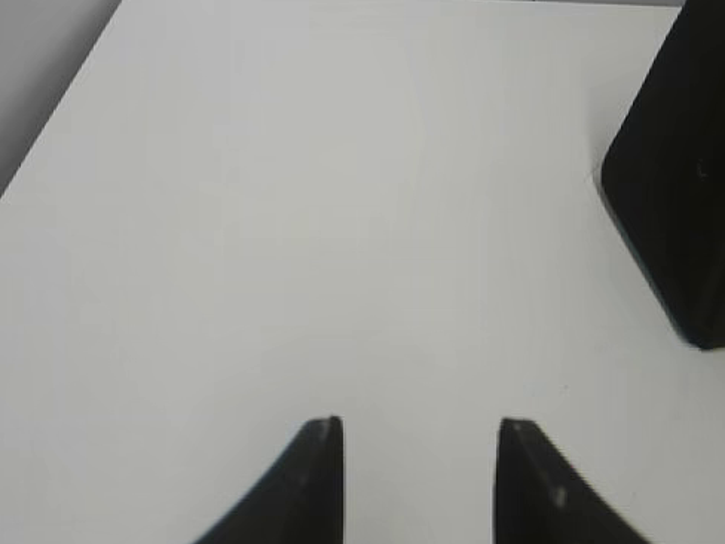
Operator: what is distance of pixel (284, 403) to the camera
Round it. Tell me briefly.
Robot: Pixel (284, 403) lies at roughly 16 inches from the camera.
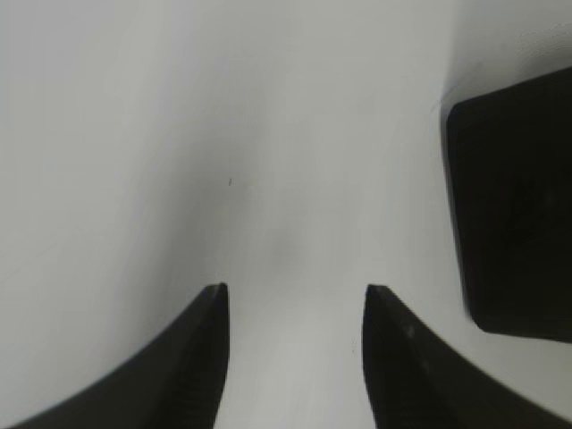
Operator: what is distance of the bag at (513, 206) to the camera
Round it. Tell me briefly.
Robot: The bag at (513, 206) lies at roughly 9 inches from the camera.
